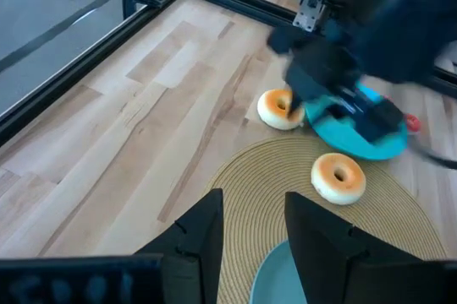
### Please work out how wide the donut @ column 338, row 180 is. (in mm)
80 millimeters

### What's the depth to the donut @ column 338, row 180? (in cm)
42.1 centimeters

